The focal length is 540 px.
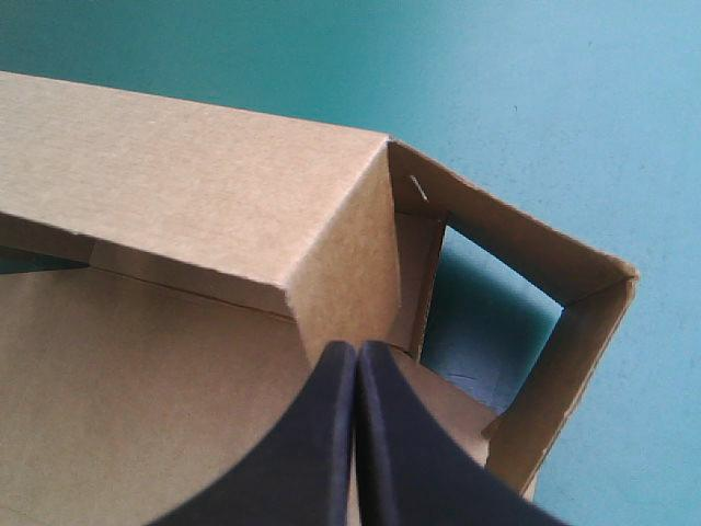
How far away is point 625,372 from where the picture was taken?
352mm

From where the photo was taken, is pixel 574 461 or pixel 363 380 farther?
pixel 574 461

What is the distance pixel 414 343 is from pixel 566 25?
31.1 cm

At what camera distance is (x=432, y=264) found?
36.0 centimetres

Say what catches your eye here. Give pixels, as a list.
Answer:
- raised end wall [351, 264]

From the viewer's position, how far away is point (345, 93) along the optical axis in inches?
18.98

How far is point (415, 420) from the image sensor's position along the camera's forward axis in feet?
0.283

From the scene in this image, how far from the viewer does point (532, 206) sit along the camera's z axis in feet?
1.340

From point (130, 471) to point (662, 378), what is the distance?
330 millimetres

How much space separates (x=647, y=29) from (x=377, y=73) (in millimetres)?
226

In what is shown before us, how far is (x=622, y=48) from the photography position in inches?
17.71

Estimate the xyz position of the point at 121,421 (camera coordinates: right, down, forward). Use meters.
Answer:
(-0.138, 0.111, 0.331)

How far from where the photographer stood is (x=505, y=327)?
1.237 ft

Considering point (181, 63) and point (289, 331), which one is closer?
point (289, 331)

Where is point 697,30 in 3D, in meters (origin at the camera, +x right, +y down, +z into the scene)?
(0.284, -0.169, 0.445)

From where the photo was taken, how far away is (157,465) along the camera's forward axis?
316 millimetres

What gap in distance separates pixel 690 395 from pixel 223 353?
0.292 meters
